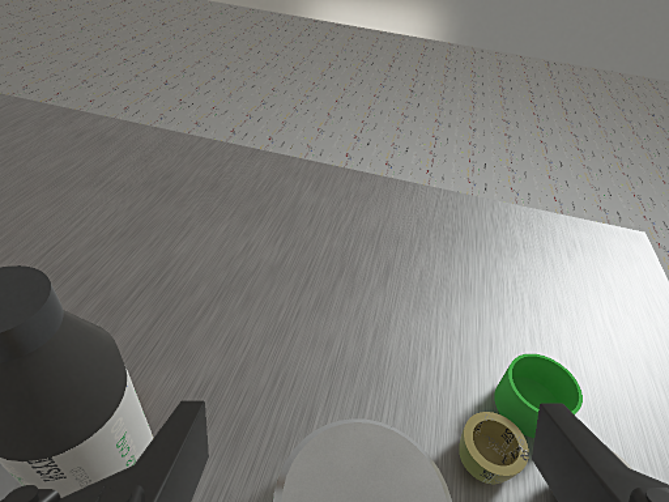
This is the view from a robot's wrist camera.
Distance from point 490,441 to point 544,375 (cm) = 6.2
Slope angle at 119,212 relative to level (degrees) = 0
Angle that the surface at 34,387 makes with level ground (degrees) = 64
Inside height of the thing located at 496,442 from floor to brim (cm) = 1.5
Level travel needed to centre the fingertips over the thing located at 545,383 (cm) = 16.5
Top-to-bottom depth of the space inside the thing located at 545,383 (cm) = 2.4
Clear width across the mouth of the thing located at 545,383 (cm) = 4.0
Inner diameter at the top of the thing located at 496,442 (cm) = 2.6
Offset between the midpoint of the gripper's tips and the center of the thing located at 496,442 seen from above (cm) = 11.5
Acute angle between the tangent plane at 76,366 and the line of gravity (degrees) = 26
